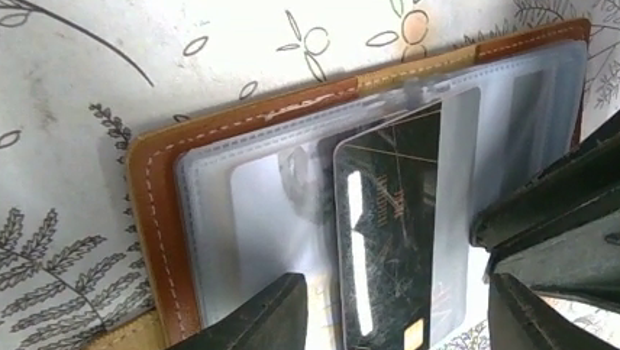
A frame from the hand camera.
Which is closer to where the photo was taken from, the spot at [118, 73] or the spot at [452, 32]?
the spot at [118, 73]
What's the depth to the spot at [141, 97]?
126 millimetres
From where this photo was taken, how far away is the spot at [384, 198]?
158 millimetres
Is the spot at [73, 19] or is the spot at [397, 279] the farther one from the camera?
the spot at [397, 279]
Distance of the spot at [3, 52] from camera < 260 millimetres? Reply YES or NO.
YES
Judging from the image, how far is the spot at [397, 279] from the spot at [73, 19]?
104 millimetres
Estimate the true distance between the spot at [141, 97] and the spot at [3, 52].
24 millimetres
